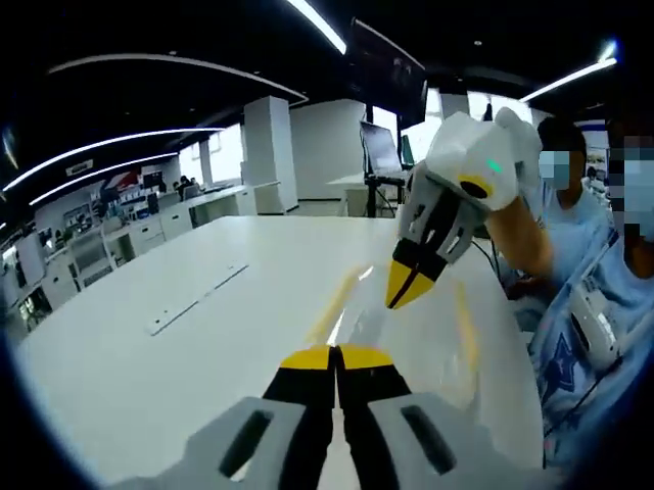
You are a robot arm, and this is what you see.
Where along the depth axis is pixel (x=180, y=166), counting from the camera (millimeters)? 5428mm
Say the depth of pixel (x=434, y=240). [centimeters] 17.8cm
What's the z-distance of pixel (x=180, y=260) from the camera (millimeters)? 575mm
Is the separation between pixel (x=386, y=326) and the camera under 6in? no
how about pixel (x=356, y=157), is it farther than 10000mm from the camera no
